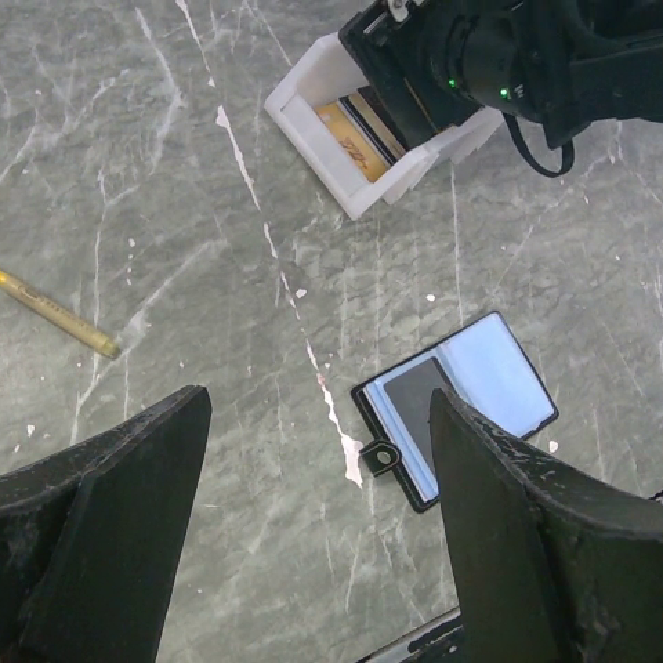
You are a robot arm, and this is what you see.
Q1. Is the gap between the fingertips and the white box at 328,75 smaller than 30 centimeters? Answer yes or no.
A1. No

